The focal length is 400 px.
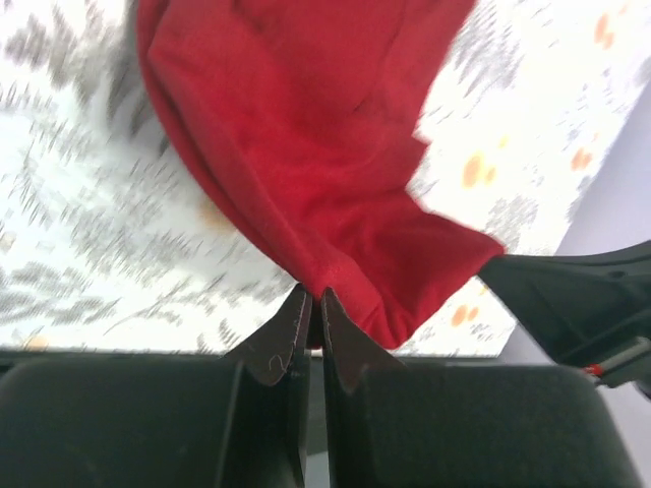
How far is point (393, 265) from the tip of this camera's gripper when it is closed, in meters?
0.157

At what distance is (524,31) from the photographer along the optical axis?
1.291ft

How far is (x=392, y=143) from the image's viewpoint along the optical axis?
31.7 cm

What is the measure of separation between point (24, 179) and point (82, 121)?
4.0 cm

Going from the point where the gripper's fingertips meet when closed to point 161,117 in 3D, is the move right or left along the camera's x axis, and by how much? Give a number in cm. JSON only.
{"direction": "left", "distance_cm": 7.7}

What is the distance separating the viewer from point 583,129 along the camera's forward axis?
56.9 cm

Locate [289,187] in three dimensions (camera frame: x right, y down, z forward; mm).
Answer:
(-18, -39, 259)

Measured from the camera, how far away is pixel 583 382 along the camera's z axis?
3.2 centimetres

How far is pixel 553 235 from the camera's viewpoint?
0.656 meters

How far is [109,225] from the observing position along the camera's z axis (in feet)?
0.746

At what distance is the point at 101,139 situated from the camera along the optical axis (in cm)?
20.8

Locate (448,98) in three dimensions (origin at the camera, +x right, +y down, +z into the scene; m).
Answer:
(0.120, -0.137, 0.364)

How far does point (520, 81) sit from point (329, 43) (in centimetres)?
27.5

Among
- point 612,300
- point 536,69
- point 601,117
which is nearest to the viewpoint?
point 612,300

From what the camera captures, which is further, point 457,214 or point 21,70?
point 457,214

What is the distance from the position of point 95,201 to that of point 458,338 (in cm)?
51.6

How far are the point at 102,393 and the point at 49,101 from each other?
0.686 feet

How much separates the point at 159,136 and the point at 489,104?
13.11 inches

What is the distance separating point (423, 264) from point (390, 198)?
0.072 m

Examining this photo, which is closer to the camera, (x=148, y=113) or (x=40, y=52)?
(x=40, y=52)

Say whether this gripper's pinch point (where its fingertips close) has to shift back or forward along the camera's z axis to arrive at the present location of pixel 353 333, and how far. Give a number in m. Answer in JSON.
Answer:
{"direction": "back", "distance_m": 0.054}

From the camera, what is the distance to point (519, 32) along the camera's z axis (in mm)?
389

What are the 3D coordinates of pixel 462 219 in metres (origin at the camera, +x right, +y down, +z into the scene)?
(0.167, -0.033, 0.459)

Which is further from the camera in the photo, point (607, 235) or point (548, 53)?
point (607, 235)

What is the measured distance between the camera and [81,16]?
18.4 centimetres

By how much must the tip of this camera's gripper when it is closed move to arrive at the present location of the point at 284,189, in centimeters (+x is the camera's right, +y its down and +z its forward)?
(-2.0, -5.5, 10.7)

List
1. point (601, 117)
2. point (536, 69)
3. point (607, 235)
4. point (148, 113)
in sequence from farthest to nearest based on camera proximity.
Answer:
point (607, 235) > point (601, 117) > point (536, 69) > point (148, 113)
